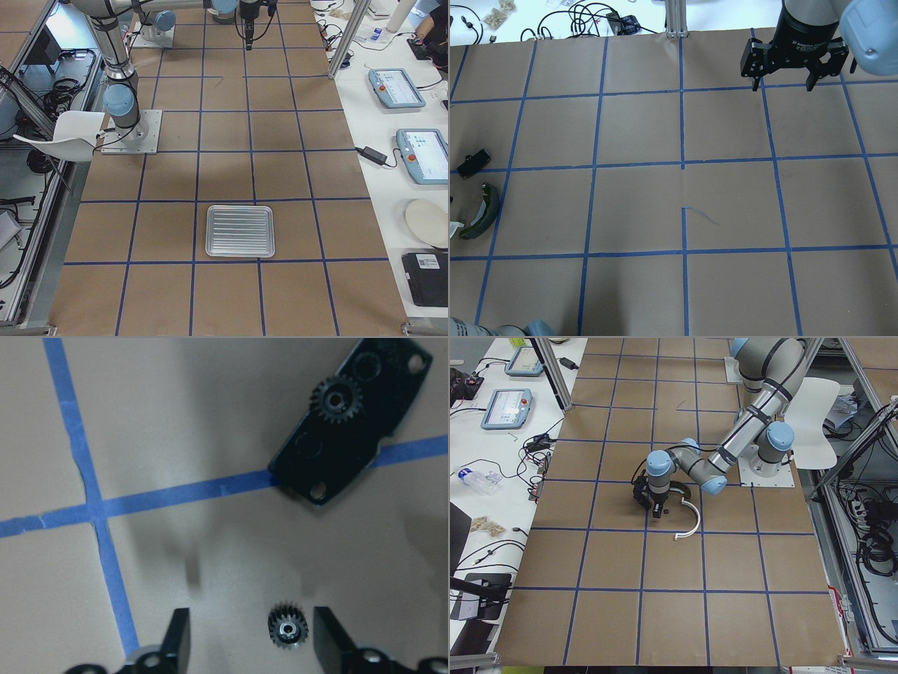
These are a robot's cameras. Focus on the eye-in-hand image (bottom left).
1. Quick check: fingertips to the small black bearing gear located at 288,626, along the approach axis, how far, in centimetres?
2.0 centimetres
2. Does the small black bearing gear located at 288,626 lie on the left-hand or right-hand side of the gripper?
right
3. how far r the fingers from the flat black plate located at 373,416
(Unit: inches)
4.6 inches
